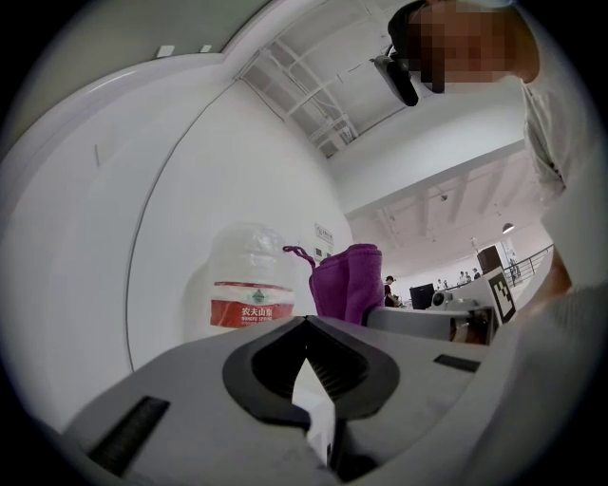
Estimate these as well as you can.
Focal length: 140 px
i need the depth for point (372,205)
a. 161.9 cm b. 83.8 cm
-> a.
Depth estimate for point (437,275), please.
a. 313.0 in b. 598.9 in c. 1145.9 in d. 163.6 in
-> d.
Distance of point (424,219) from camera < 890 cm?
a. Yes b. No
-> a.
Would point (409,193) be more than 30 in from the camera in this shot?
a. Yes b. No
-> a.
